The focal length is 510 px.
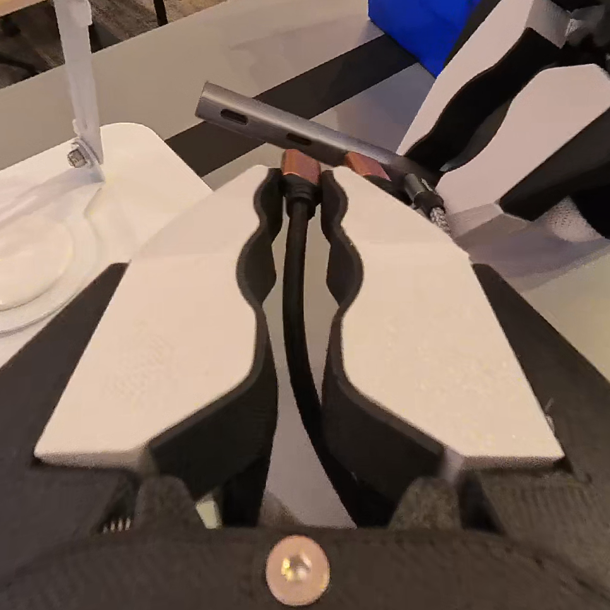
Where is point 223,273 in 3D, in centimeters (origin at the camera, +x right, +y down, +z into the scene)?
(-1.4, -0.7, 9.1)

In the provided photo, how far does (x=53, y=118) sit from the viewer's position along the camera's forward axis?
35.0 centimetres

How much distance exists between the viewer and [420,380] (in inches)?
2.95

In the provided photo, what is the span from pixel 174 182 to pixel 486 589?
0.971 feet

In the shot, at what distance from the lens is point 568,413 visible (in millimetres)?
71

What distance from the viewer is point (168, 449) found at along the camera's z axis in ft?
0.222

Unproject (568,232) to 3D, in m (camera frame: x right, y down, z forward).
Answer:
(0.077, -0.023, 0.148)

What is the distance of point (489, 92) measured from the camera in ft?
0.521

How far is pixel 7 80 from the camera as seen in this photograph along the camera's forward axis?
1.548 metres

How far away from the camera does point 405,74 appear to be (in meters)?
0.375

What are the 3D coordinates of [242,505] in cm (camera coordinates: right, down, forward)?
(-2.5, 7.7, 22.1)

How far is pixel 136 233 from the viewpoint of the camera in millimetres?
290

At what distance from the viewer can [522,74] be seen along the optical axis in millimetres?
149
